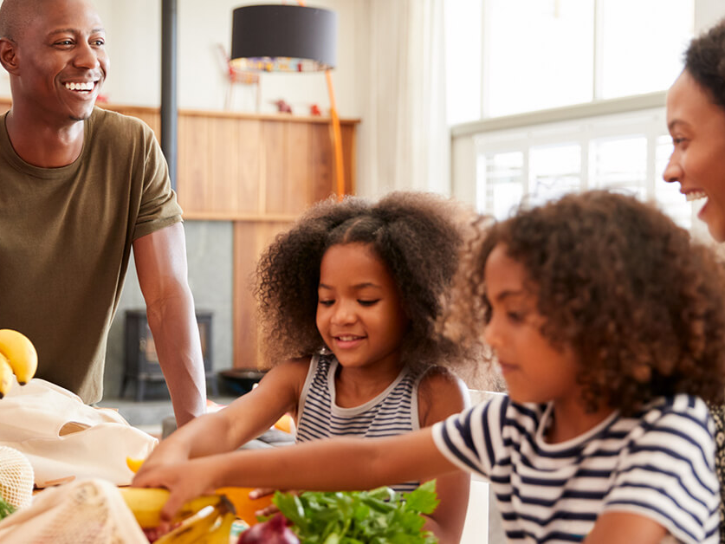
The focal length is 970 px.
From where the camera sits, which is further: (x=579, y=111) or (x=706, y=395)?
(x=579, y=111)

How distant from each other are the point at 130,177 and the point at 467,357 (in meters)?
0.87

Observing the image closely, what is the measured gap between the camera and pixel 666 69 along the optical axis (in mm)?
6185

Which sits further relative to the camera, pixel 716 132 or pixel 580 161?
pixel 580 161

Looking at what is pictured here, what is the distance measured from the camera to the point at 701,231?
1.02 m

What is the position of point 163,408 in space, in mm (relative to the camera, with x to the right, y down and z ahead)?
(-1501, 1028, 7271)

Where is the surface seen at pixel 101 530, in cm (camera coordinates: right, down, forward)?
(-24, 23, 87)

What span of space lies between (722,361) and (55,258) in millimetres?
1379

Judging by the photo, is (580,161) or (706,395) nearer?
(706,395)

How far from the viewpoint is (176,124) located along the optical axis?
7.18 metres

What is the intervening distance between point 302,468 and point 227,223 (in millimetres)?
7211

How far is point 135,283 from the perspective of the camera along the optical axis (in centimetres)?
771

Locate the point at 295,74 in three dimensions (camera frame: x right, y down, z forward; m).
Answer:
(-0.59, -1.74, 8.54)

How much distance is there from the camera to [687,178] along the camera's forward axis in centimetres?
115

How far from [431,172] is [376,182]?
0.68m

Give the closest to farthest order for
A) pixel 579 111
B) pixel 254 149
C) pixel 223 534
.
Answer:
pixel 223 534, pixel 579 111, pixel 254 149

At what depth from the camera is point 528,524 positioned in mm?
971

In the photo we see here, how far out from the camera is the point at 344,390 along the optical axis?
1.55 metres

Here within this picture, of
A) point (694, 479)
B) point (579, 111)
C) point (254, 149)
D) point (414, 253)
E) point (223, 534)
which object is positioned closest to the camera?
point (694, 479)

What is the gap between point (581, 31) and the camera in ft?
22.4

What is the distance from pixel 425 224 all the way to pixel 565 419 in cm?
59

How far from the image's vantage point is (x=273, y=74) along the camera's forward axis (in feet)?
28.2

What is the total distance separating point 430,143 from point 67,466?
21.1 feet
